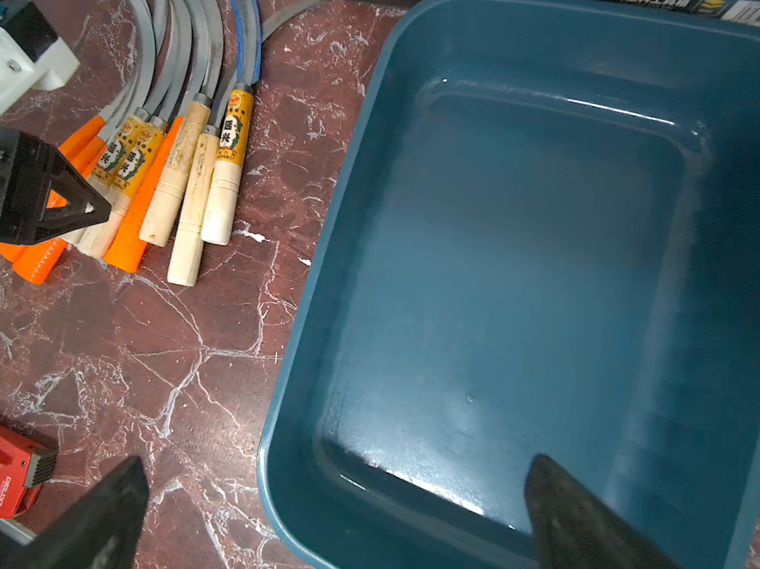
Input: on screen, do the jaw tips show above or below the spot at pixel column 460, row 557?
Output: Above.
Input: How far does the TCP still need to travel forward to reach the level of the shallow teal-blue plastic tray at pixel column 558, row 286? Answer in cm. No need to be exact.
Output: ~18 centimetres.
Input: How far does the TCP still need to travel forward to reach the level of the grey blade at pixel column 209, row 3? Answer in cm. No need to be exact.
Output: ~38 centimetres.
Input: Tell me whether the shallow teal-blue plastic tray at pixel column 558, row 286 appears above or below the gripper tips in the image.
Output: Above.
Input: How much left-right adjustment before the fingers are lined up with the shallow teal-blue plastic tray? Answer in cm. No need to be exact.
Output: Right by 16 centimetres.
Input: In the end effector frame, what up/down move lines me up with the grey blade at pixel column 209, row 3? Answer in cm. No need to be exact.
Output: Up by 13 centimetres.
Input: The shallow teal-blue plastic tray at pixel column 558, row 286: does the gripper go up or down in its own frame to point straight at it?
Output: Down.
